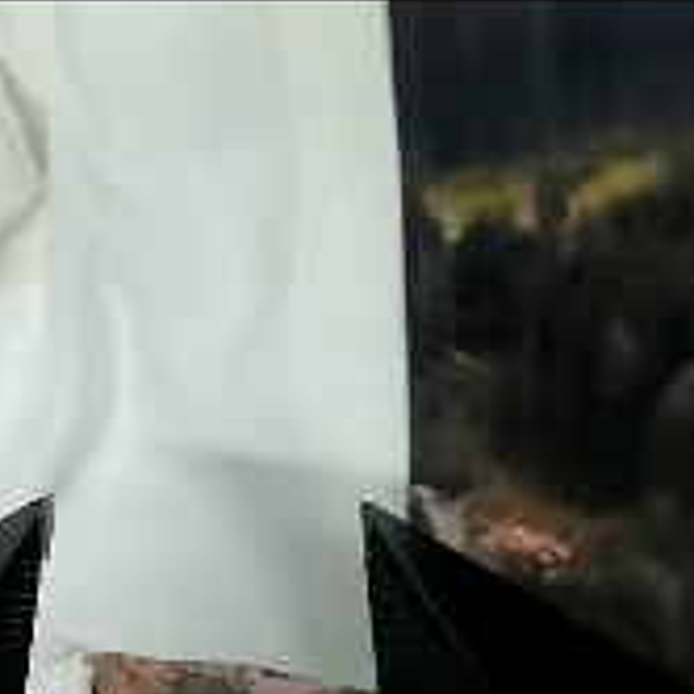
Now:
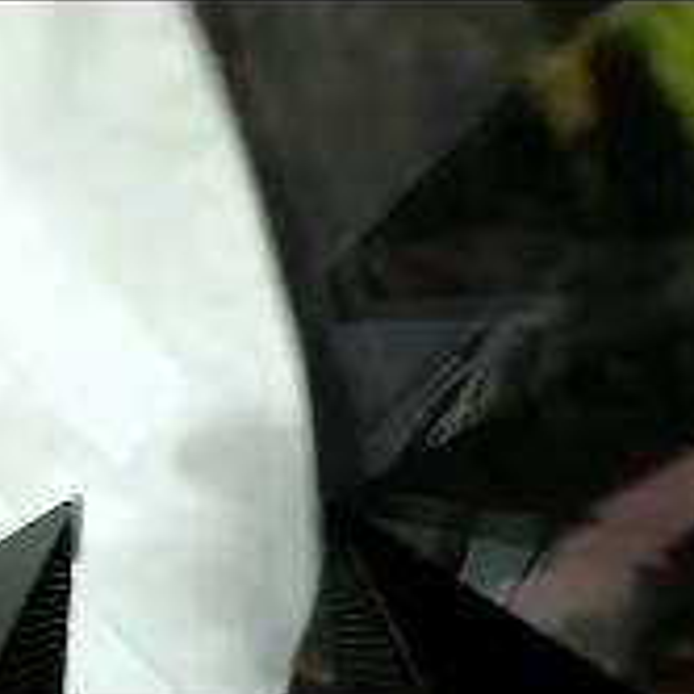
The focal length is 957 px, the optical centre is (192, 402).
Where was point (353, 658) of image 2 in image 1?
on the gripper
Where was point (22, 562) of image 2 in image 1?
on the gripper
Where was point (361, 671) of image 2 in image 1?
on the gripper
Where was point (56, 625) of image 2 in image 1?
on the gripper
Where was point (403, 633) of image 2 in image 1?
on the gripper
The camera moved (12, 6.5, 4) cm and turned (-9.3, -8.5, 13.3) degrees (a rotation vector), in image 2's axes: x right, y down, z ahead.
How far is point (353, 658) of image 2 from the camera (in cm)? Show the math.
In image 1: it moves with the camera, so can't triangulate
Depth ~ 14.9 cm
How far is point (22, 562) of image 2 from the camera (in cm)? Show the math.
In image 1: it moves with the camera, so can't triangulate
Depth ~ 13.6 cm
